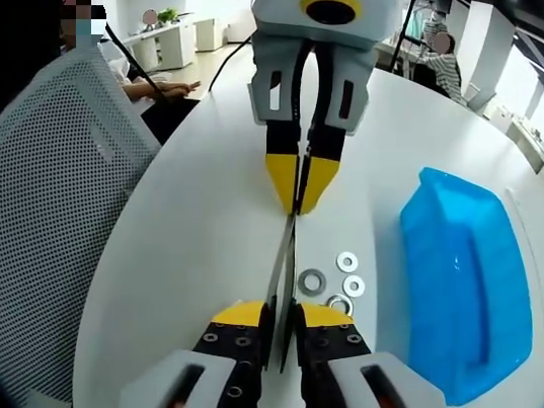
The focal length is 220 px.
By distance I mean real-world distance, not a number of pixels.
Can you measure the point at (425, 306) to the point at (352, 241)?
around 75 mm
Distance of the point at (164, 70) from the lens?
around 2501 mm
Which one is closer to the lens, the point at (399, 75) or the point at (352, 241), in this image?
the point at (352, 241)
Which is nearer to the camera, would you say: the point at (201, 110) or the point at (425, 306)?
the point at (425, 306)
What's the range from the camera to the point at (453, 173)?
around 218 mm
For this image, is the point at (397, 219) less than 90 mm away from the camera? Return a boolean.
false
